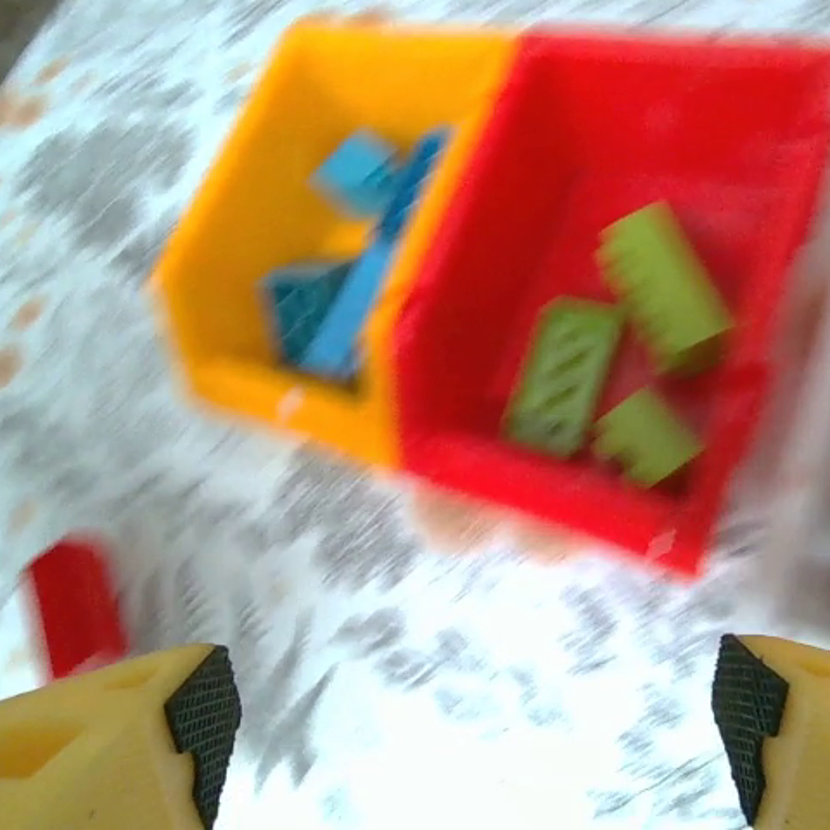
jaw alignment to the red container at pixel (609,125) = 6.1 cm right, 6.2 cm up.
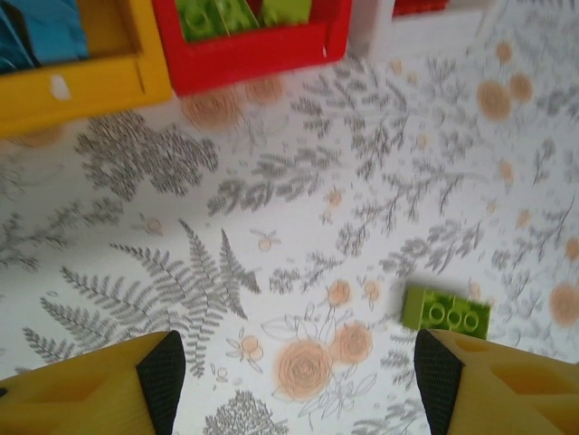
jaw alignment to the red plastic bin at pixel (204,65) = 5.4 cm left, 6.2 cm up.
